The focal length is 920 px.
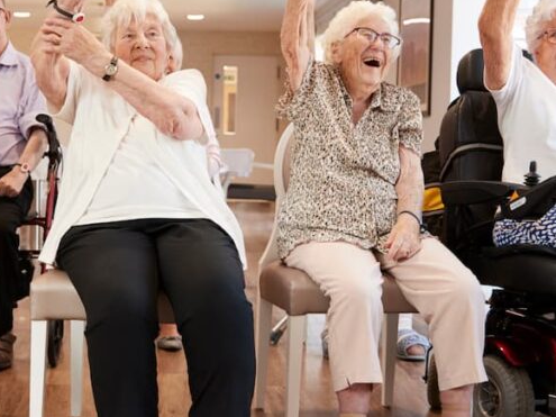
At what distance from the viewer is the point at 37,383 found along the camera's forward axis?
6.68ft

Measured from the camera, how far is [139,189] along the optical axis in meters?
2.09

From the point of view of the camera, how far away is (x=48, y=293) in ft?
6.56

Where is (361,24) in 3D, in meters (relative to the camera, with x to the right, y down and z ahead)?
(0.21, -0.46, 2.34)

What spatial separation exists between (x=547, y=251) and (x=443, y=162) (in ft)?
1.61

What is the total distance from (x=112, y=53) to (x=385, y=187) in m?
0.75

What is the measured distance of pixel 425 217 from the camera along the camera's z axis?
105 inches

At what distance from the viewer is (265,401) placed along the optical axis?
279 centimetres

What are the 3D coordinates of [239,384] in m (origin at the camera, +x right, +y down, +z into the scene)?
(-0.08, 0.36, 1.90)

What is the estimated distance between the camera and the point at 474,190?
7.47ft

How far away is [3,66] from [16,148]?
1.01 feet

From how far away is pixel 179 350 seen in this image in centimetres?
342

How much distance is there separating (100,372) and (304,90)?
35.5 inches

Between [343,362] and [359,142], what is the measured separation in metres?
0.56

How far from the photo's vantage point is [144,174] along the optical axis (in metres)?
2.10

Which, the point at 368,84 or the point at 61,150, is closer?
the point at 368,84

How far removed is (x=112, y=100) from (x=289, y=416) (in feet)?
2.82

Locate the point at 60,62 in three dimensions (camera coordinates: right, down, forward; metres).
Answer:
(-0.50, -0.34, 2.10)

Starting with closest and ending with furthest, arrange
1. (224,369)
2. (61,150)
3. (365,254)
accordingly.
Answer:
(224,369)
(365,254)
(61,150)

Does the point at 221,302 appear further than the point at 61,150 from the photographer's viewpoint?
No

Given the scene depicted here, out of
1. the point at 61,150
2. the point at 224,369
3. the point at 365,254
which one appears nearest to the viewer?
the point at 224,369

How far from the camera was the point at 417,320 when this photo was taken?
13.5 ft

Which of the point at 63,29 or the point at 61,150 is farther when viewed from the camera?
the point at 61,150
